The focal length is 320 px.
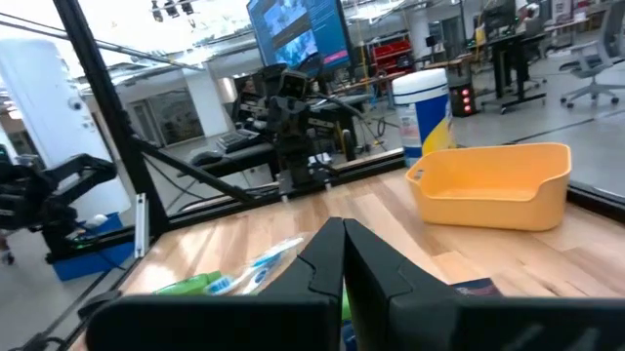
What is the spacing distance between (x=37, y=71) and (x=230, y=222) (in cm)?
368.8

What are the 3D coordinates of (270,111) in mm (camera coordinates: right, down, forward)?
(-80, -121, 587)

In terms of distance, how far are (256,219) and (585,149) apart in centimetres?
310.7

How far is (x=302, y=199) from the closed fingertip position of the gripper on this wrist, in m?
0.645

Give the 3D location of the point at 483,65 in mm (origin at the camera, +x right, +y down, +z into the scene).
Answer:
(2426, -1588, 4497)

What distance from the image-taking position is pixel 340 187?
29.98 inches

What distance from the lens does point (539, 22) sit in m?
4.019

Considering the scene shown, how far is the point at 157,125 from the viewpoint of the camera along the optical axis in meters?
4.507

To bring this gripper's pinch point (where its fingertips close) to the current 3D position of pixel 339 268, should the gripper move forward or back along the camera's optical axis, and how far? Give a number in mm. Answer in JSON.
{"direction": "back", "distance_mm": 39}

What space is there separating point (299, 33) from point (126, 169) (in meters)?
0.860

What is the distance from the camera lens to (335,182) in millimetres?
783

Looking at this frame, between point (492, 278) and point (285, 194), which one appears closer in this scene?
point (492, 278)

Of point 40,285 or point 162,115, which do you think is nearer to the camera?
point 40,285

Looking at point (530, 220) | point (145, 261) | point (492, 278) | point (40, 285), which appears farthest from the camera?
point (40, 285)

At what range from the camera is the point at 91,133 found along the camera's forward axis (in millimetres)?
3483

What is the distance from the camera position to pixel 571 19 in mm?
4118

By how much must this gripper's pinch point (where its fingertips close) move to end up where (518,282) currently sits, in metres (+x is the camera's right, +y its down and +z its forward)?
(0.208, 0.094, 0.228)

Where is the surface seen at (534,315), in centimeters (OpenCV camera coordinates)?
(2.5, 1.6, 3.6)

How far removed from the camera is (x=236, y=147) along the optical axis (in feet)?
4.099

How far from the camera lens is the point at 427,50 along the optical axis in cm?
441.9

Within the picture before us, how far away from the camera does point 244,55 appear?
179.69 inches

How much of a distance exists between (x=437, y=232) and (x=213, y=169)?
2.851 ft

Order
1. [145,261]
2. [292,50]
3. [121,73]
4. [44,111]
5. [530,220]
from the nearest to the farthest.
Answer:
[530,220] < [145,261] < [292,50] < [44,111] < [121,73]

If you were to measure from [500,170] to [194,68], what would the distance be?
4.653 meters

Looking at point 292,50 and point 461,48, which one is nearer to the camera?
point 292,50

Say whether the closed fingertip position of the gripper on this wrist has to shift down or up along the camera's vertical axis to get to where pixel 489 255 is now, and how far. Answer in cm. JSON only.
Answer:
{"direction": "down", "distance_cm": 7.8}

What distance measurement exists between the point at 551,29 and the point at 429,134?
489.9 cm
